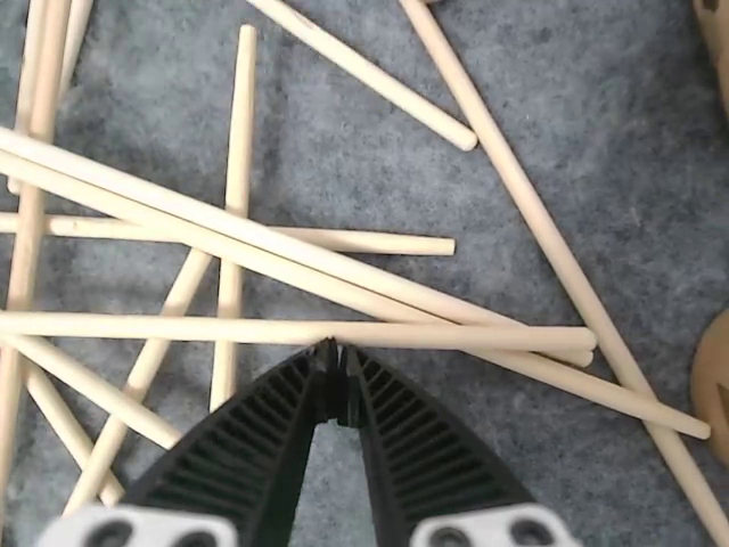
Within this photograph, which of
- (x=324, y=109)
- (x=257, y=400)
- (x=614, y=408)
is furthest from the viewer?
(x=324, y=109)

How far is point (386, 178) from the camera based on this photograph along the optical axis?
144mm

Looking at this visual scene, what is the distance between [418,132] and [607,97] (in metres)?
0.052

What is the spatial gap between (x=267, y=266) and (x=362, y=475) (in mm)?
61

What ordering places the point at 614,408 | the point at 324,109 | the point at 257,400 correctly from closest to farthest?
the point at 257,400, the point at 614,408, the point at 324,109

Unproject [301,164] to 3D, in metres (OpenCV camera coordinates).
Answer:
(-0.021, -0.031, 0.147)

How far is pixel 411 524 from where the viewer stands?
3.03 inches

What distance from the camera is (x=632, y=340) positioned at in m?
0.133

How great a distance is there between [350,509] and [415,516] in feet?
0.209

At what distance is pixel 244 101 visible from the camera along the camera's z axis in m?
0.136

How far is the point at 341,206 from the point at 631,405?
0.295 ft

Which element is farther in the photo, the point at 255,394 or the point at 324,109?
the point at 324,109

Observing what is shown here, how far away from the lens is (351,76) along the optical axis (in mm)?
148

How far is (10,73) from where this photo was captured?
158 mm

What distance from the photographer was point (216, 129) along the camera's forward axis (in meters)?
0.150

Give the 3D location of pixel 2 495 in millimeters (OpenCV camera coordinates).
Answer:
(-103, 61, 141)

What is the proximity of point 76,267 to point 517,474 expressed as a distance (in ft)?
0.443

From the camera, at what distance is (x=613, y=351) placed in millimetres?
129

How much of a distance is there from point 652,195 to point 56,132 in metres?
0.171

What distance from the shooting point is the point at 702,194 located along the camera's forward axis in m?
0.135

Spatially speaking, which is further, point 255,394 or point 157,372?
point 157,372

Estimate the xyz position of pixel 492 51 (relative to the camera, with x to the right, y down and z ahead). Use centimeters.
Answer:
(3.3, -6.2, 14.5)

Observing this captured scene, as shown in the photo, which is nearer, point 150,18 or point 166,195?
point 166,195
